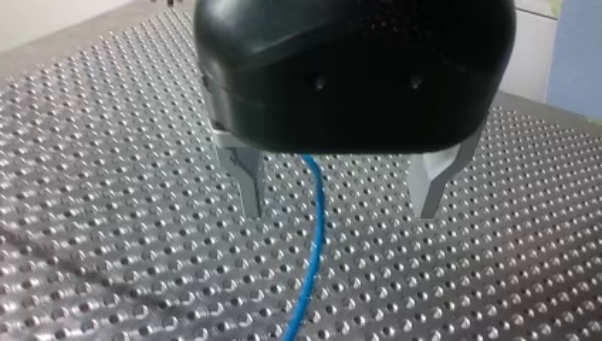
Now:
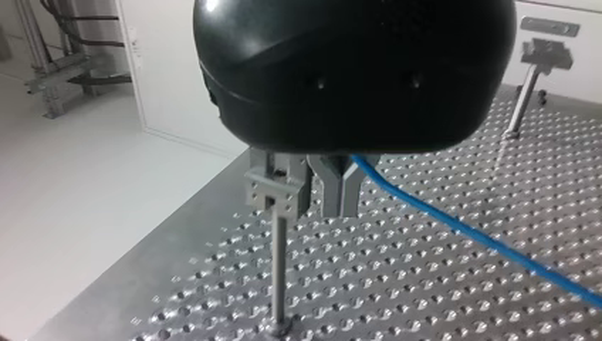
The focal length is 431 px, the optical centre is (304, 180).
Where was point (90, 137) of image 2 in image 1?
out of view
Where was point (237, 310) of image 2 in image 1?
out of view
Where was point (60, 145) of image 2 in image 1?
out of view
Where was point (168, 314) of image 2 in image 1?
out of view
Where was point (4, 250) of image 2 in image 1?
out of view
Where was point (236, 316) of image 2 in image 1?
out of view
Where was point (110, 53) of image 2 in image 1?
out of view
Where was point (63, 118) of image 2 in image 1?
out of view
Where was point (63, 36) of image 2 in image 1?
out of view
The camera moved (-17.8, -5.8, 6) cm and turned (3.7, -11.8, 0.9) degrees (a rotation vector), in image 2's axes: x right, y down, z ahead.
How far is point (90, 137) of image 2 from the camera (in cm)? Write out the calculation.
In image 1: out of view, so can't triangulate
Estimated depth ≈ 175.3 cm
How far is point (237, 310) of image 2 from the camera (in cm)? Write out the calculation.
In image 1: out of view, so can't triangulate
Estimated depth ≈ 29.4 cm
